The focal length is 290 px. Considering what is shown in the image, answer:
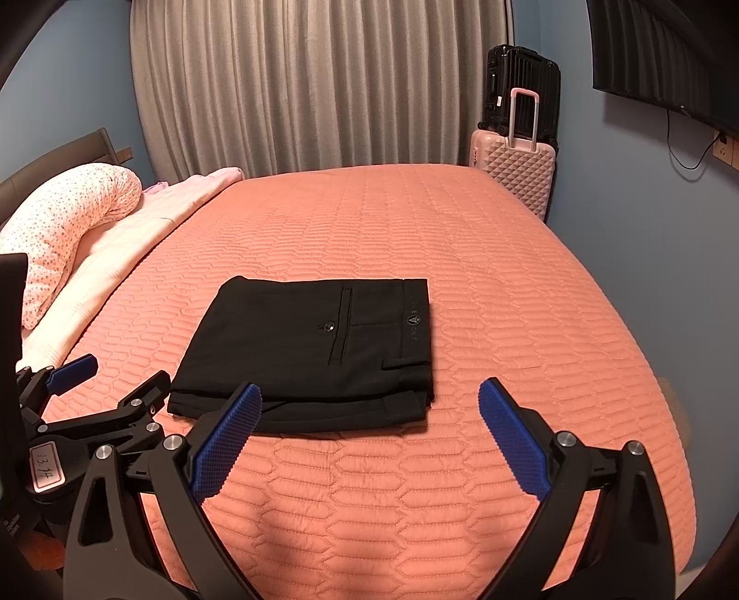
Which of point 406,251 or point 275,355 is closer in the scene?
point 275,355

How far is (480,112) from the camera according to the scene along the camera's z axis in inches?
50.79

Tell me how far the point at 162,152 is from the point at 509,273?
2.201m

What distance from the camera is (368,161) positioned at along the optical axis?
5.000 ft

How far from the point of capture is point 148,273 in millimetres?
548

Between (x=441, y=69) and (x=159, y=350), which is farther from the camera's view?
(x=441, y=69)

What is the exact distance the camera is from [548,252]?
0.536 metres

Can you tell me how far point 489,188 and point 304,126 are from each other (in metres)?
1.085

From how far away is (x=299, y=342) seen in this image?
0.331 metres

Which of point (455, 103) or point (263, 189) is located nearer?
point (263, 189)

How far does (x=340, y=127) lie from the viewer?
1.382 metres

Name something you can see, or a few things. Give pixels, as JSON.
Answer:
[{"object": "white label", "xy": [44, 466]}]

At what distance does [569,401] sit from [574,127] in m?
1.496

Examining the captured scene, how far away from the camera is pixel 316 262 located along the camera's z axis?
0.524 m

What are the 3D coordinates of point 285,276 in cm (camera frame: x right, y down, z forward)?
(-14.3, -4.6, 49.4)

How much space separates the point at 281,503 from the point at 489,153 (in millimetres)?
1524

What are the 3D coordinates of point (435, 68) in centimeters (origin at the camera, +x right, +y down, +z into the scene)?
(41.1, -135.6, 116.6)

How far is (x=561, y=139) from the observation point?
107.1 centimetres
